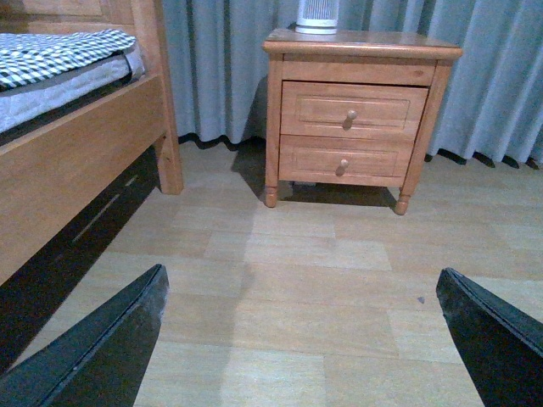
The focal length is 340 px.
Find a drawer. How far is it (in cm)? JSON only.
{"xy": [370, 112], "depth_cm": 87.7}
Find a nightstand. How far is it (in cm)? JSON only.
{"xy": [355, 97], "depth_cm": 86.1}
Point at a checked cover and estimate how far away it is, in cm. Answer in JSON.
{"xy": [32, 58], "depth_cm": 53.8}
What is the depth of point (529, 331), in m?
0.07
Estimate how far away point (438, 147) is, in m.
1.33
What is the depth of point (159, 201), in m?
1.08
